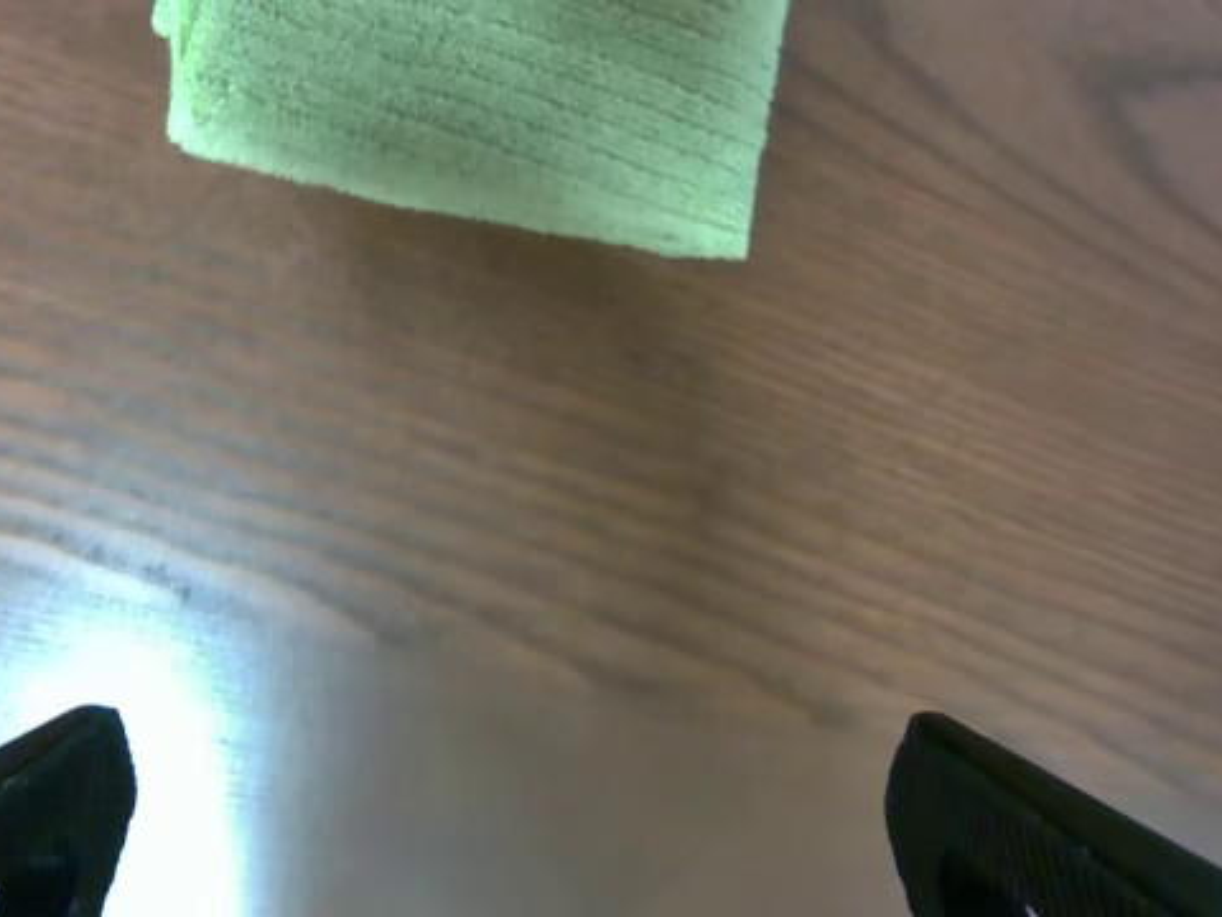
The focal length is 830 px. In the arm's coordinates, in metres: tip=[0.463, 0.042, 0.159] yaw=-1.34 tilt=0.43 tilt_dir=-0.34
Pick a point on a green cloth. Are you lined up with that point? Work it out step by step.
Green cloth: at (551, 115)
Going straight down, the gripper lands at: (368, 517)
Offset right in the picture ≈ 0.045 m
Offset up in the picture ≈ 0.112 m
Picture right, in the arm's axes = (cos(yaw), sin(yaw)) = (cos(-1.34), sin(-1.34)) = (0.229, -0.973)
Picture up, in the arm's axes = (-sin(yaw), cos(yaw)) = (0.973, 0.229)
Move = offset right × picture right + offset up × picture up = 0.045 × (0.229, -0.973) + 0.112 × (0.973, 0.229) = (0.119, -0.018) m
Goal = tip + move = (0.463, 0.042) + (0.119, -0.018) = (0.582, 0.024) m
Length of the move = √(0.119² + (-0.018)²) = 0.120 m
Lined up (within 0.02 m)? 0.120 ≥ 0.02, so no
